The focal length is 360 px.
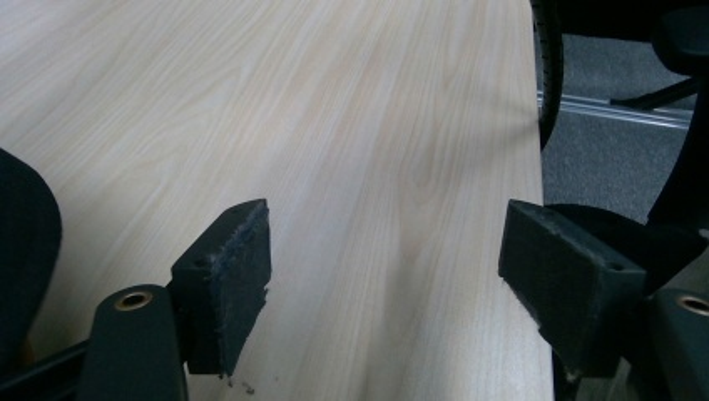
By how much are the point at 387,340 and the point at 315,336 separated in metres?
0.033

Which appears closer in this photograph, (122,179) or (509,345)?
(509,345)

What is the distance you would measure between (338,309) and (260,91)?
0.608 feet

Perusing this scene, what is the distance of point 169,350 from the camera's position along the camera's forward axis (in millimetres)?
56

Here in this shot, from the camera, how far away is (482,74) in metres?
0.287

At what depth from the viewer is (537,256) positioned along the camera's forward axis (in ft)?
0.290

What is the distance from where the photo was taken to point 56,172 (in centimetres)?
23.5

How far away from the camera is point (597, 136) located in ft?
3.782

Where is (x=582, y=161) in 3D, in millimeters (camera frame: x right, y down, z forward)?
(691, -120, 1093)

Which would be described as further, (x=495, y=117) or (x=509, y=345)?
(x=495, y=117)

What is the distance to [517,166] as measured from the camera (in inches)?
9.01

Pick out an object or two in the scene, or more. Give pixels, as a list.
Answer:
- hat [24,243]
- black cable [545,69]

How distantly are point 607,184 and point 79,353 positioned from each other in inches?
49.09

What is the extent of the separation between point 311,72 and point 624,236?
10.88 inches

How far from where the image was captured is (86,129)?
10.18 inches

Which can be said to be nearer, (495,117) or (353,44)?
(495,117)

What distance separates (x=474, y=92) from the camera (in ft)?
0.899

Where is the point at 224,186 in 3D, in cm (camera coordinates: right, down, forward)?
(-8.0, -0.9, 22.4)
